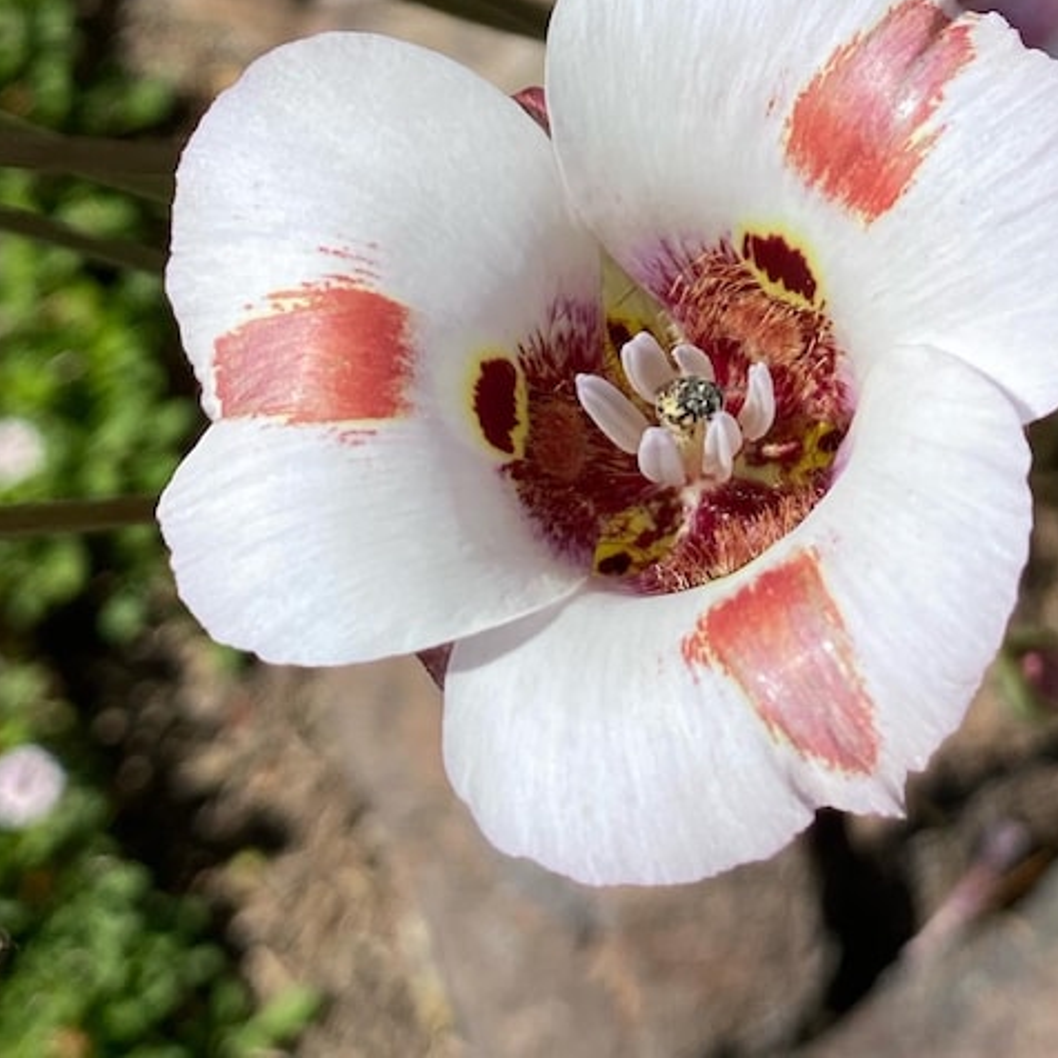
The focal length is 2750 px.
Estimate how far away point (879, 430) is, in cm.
16.4
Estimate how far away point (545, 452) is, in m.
0.193
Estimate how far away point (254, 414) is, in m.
0.169
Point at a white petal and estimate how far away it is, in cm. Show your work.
Pixel: (361, 352)
Edges: (343, 659), (378, 41)
Apparent size = √((378 - 343)² + (659 - 41)²) = 619 px
Physical size ≈ 3.8 cm
Depth = focal length × physical size / apparent size = 2750 × 3.8 / 619 = 16.9 cm
